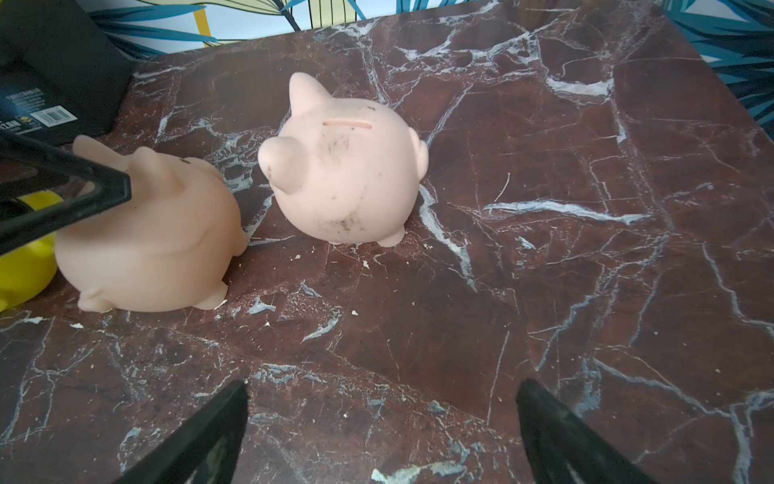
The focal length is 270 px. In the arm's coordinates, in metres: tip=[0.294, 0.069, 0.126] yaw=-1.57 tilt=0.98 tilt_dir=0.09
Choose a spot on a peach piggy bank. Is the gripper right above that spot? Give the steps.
Peach piggy bank: pixel (342, 163)
Spot straight below the gripper: (402, 398)
Offset right in the image ≈ -0.028 m
Offset up in the image ≈ 0.118 m
Image right, in the arm's axes = (cos(yaw), sin(yaw)) = (cos(-1.57), sin(-1.57)) = (0.001, -1.000)
Image up, in the arm's axes = (-sin(yaw), cos(yaw)) = (1.000, 0.001)
Move = offset right × image right + offset up × image up = -0.028 × (0.001, -1.000) + 0.118 × (1.000, 0.001) = (0.118, 0.028) m
Target = tip + move = (0.294, 0.069) + (0.118, 0.028) = (0.412, 0.097) m
Length of the move = √(0.118² + 0.028²) = 0.121 m
Lined up (within 0.02 m)? 0.121 ≥ 0.02, so no
